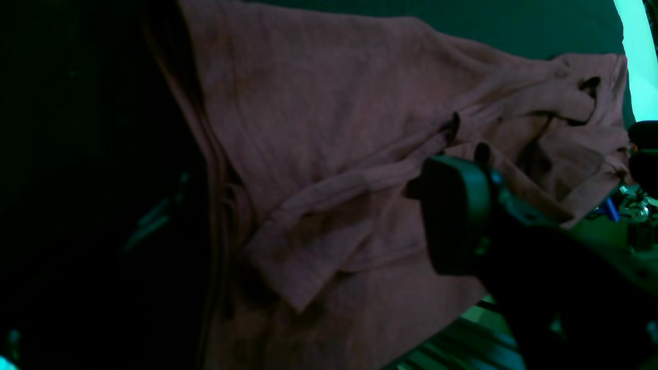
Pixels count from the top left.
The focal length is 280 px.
| the surface at 12,154 z distance from camera | 9.3 cm |
